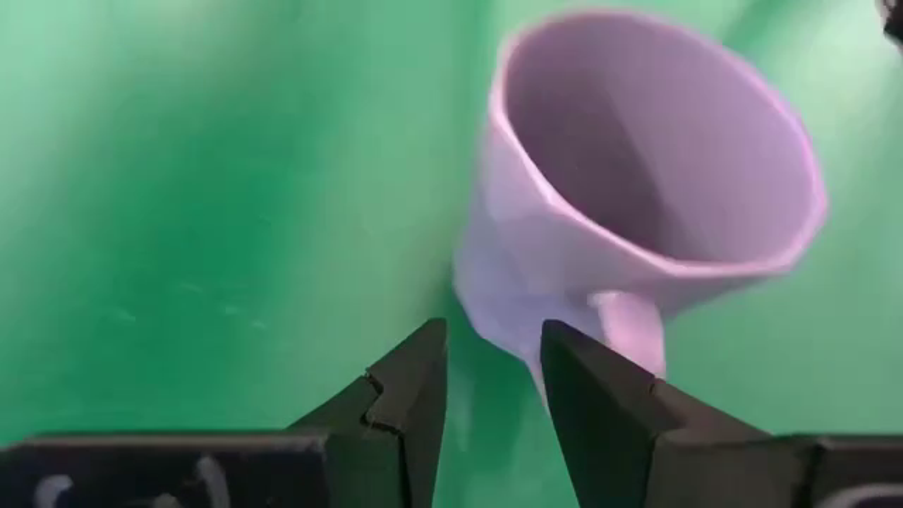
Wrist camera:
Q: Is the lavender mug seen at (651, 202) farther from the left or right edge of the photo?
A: left
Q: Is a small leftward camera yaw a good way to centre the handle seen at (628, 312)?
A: no
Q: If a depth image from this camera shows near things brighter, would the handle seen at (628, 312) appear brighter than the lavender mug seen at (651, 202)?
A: yes
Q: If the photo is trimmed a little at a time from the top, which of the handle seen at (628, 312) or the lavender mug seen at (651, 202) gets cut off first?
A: the lavender mug
